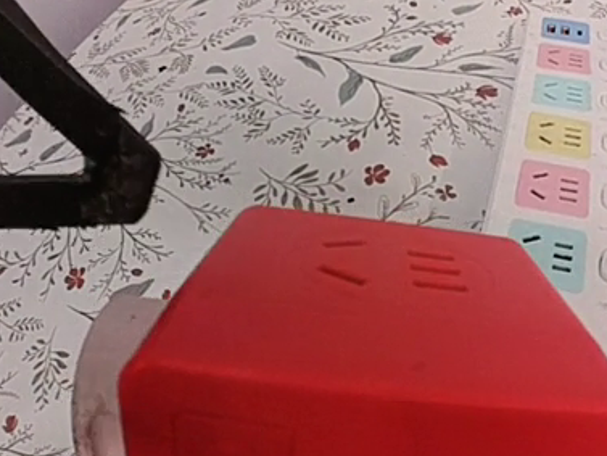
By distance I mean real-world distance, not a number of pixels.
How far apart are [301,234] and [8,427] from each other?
29.0 centimetres

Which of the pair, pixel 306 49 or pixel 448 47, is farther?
pixel 306 49

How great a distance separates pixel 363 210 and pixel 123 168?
232 mm

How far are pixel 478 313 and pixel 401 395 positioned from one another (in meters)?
0.023

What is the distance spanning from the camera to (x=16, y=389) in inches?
11.97

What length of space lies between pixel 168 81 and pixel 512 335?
1.452ft

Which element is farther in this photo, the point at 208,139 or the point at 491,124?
the point at 208,139

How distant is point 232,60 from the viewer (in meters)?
0.452

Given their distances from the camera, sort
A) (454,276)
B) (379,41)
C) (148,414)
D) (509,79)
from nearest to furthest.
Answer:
(148,414), (454,276), (509,79), (379,41)

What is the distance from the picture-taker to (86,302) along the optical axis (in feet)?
1.085

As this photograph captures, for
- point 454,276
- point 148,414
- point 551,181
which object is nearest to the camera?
point 148,414

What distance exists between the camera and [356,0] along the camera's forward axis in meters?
0.468

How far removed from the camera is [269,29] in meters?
0.468

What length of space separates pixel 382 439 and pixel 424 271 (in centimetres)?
3.5

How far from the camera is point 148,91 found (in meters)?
0.456

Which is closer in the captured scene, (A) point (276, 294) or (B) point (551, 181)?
(A) point (276, 294)

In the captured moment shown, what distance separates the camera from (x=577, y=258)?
206mm

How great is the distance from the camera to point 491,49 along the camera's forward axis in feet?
1.272

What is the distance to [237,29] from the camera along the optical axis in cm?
48.2

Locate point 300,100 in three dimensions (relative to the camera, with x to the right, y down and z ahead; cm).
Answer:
(-0.3, -9.3, 39.6)

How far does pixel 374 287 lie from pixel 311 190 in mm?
267

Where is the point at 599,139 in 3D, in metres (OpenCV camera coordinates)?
(0.153, -0.049, 0.255)

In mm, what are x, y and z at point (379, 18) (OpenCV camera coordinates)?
(62, -179, 443)
